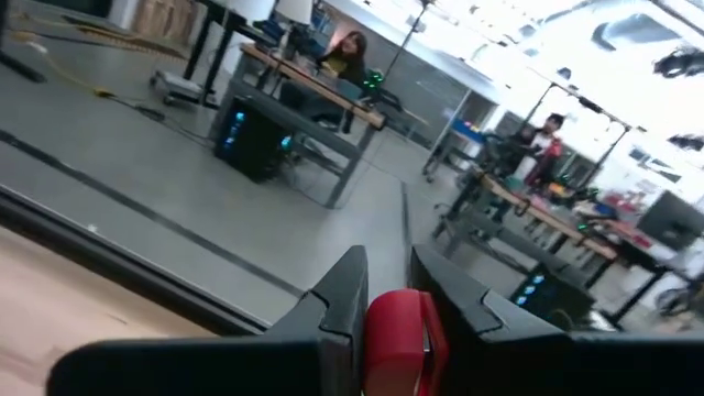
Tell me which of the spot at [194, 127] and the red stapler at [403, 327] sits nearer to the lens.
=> the red stapler at [403, 327]
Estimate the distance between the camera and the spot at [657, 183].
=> 11.5 ft
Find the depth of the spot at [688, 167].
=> 11.2 ft
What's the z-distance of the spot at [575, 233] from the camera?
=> 8.9 ft
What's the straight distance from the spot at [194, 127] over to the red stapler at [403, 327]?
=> 11.0 ft
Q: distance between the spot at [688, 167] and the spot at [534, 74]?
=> 5.6 ft
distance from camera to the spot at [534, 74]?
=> 12.2 ft
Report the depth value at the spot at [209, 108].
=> 11.0 ft
